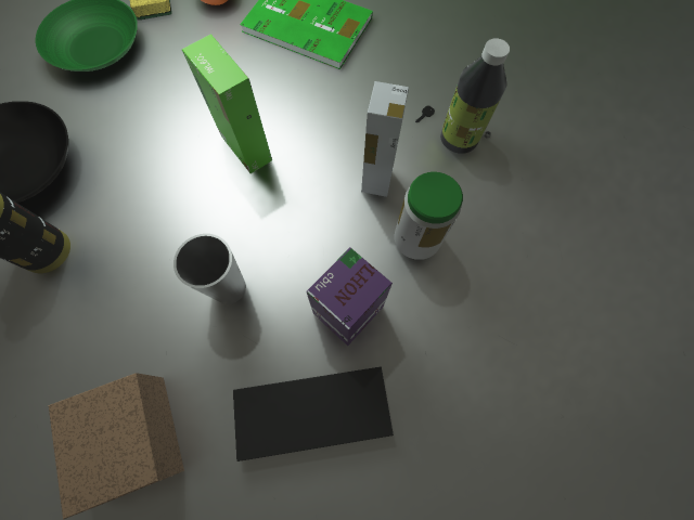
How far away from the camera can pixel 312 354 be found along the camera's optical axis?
547mm

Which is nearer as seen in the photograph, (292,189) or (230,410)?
(230,410)

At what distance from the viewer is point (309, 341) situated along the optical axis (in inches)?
21.77

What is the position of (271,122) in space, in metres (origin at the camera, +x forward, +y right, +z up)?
(0.675, -0.124, 0.226)

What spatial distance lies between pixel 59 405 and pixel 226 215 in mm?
313

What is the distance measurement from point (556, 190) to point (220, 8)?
0.679 meters

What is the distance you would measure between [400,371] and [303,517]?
0.207m

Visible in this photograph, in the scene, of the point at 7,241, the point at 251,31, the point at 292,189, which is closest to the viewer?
the point at 7,241

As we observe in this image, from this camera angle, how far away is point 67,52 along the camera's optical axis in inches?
28.23

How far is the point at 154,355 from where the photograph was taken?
546 mm

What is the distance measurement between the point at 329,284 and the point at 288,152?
0.290 metres

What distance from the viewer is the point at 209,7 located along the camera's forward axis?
2.506 ft

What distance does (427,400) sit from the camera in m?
0.528

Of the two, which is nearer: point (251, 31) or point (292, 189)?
point (292, 189)

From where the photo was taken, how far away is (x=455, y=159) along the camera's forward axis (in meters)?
0.653

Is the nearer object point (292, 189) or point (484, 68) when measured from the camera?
point (484, 68)

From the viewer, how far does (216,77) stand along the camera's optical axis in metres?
0.488

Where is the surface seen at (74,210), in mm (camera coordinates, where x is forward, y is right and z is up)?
(618, -412, 75)

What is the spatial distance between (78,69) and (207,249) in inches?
16.85

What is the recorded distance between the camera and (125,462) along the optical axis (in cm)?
43.3

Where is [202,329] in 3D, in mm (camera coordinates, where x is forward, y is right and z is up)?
(558, -197, -95)

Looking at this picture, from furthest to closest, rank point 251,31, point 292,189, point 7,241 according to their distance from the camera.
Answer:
point 251,31 → point 292,189 → point 7,241

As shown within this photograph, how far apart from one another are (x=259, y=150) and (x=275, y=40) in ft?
0.833
